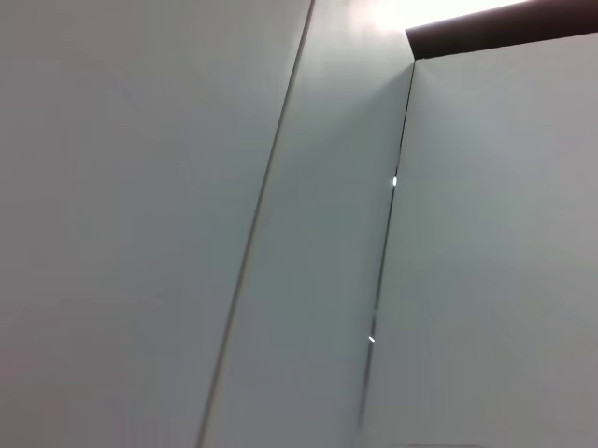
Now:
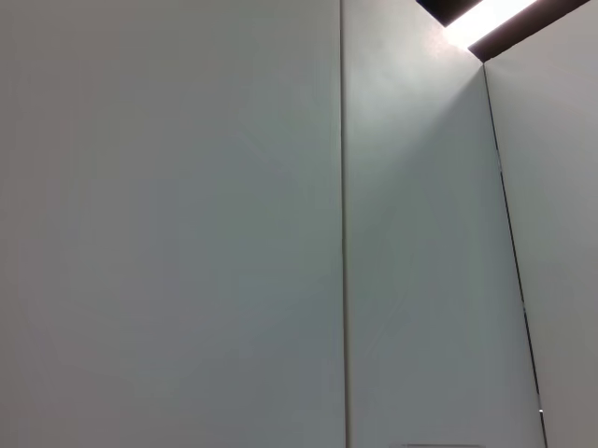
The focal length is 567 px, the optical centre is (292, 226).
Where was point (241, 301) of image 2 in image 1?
[158, 221]
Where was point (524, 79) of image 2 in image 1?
[445, 92]
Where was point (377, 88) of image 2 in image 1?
[329, 50]
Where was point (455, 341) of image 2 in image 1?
[321, 309]
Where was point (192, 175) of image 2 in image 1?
[147, 74]
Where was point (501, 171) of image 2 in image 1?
[398, 167]
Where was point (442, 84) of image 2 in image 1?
[380, 68]
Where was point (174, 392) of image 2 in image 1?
[71, 294]
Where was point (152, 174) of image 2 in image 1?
[109, 57]
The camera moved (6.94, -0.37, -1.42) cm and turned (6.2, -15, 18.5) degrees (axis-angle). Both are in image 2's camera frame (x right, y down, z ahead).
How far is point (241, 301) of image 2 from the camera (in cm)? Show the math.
Match in image 1: (158, 221)
Lens distortion: small
With the camera's turn undone = (158, 221) rotated by (-6.2, 15, -18.5) degrees = (321, 300)
Parallax in x = 321 - 241 = 80 px
Pixels from centre = 321 - 292 = 29 px
Depth = (focal length * move right - pixels from centre * move ahead) / parallax = (567 * 6.94 - 29 * (-1.42)) / 80 = (3934.98 - (-41.18)) / 80 = 3976.16 / 80 = 49.7 cm
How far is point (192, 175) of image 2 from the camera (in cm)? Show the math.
Match in image 1: (147, 74)
Lens distortion: small
With the camera's turn undone = (147, 74) rotated by (-6.2, 15, -18.5) degrees = (269, 169)
Parallax in x = 269 - 192 = 77 px
Pixels from centre = 269 - 292 = -23 px
Depth = (focal length * move right - pixels from centre * move ahead) / parallax = (567 * 6.94 - (-23) * (-1.42)) / 77 = (3934.98 - 32.66) / 77 = 3902.32 / 77 = 50.7 cm
